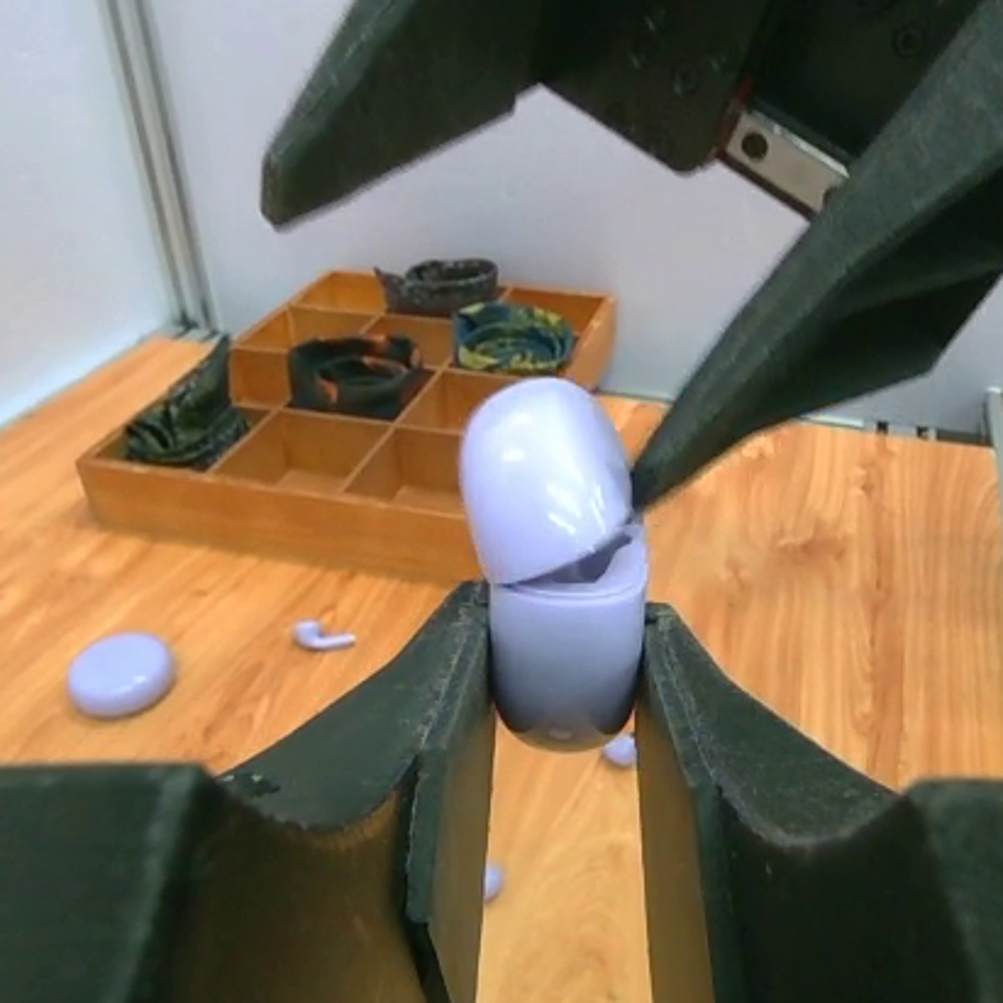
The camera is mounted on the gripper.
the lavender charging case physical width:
0.021 m
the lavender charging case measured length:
0.048 m
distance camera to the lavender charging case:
0.120 m
